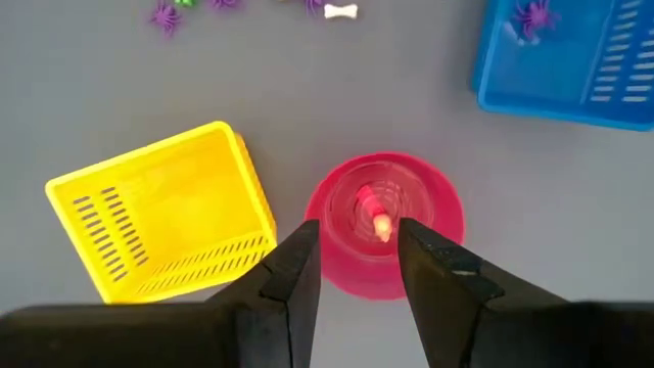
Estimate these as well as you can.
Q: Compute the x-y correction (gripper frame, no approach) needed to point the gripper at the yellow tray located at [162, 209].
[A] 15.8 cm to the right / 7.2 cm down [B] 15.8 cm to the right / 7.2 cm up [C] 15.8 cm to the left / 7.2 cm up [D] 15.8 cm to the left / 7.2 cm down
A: D
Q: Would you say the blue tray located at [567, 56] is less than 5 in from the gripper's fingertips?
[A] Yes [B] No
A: B
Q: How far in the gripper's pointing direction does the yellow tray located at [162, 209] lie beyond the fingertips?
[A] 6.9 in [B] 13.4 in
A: A
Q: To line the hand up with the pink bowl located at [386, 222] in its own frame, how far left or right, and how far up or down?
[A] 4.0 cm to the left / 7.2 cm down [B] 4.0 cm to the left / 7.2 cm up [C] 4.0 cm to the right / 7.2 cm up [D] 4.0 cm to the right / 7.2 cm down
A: D
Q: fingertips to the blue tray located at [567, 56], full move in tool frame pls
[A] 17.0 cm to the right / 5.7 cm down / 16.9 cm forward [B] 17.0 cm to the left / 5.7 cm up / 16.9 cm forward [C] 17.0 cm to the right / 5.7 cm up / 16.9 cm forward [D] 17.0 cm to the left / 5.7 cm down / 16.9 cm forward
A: C
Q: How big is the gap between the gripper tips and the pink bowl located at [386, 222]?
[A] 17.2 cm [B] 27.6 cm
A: A
